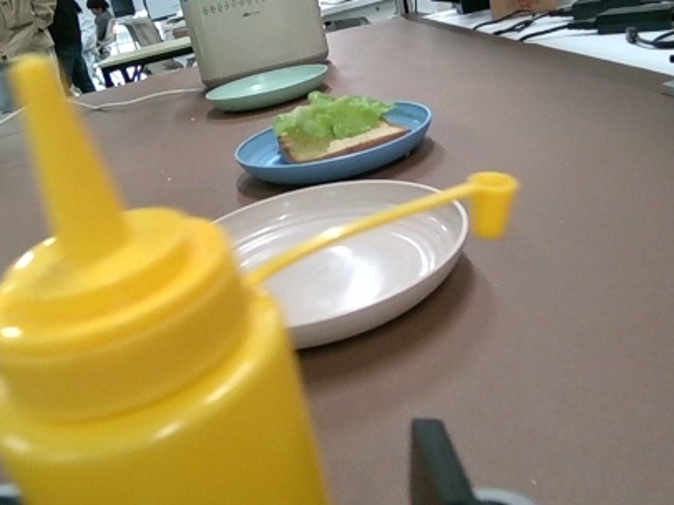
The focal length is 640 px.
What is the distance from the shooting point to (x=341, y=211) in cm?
48.3

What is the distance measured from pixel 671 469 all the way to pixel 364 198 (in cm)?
29.0

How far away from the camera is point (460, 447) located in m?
0.261

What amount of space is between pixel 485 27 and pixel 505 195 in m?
1.205

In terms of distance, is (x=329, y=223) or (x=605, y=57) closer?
(x=329, y=223)

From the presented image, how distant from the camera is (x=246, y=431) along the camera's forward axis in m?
0.095

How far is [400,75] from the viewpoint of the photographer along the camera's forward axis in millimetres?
946

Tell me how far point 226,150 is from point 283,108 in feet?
0.597

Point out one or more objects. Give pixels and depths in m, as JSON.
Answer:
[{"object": "bottle", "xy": [158, 424], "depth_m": 0.088}]

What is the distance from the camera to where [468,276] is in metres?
0.378

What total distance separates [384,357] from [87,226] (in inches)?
9.79

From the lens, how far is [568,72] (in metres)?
0.770

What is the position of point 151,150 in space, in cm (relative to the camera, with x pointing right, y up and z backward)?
(-24.9, 13.8, -84.8)

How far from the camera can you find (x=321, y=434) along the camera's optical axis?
28.3cm

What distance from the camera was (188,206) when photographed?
23.50 inches

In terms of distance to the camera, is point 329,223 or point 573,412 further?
point 329,223

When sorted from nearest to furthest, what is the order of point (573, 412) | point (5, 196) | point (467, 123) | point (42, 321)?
point (42, 321)
point (573, 412)
point (467, 123)
point (5, 196)

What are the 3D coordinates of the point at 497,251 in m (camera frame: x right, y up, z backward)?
(0.098, 0.001, -0.398)
